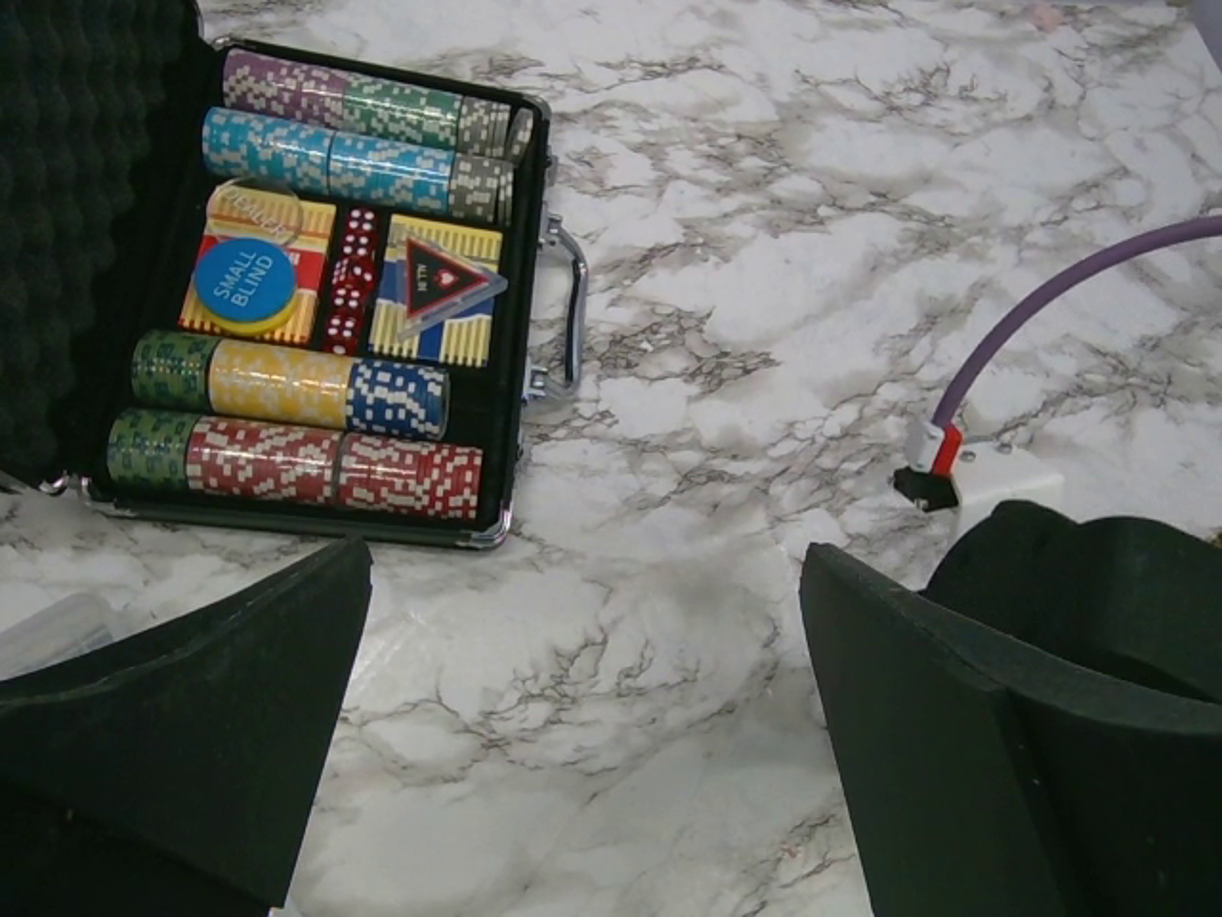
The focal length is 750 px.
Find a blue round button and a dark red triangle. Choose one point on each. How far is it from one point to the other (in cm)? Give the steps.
Blue round button: at (254, 281), depth ≈ 40.0 cm
Dark red triangle: at (443, 279), depth ≈ 42.7 cm
Gap in the image plane ≈ 9.6 cm
Depth gap = 42.7 - 40.0 = 2.7 cm
Total distance = sqrt(gap in the image plane^2 + depth gap^2) = sqrt(9.6^2 + 2.7^2) = 10.0 cm
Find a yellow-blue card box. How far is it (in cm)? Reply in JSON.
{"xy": [440, 344], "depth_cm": 42.4}
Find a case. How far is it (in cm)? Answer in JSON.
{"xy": [529, 230], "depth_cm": 45.4}
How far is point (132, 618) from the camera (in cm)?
37.2
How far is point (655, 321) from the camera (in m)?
0.491
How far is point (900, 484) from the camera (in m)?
0.323
